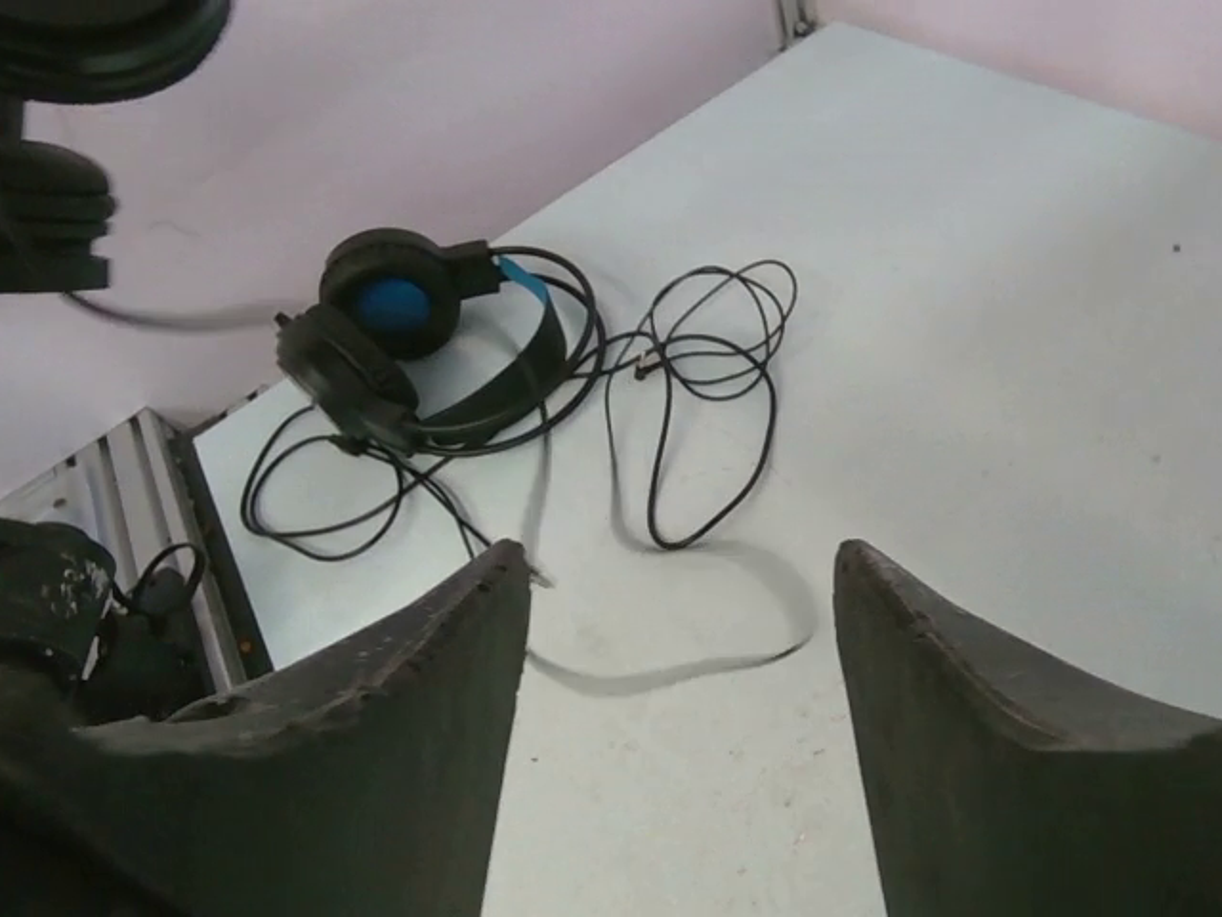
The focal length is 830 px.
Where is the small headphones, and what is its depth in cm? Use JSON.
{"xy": [398, 281], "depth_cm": 59.2}
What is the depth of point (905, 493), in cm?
45.6
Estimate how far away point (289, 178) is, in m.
0.673
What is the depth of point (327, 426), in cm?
62.8
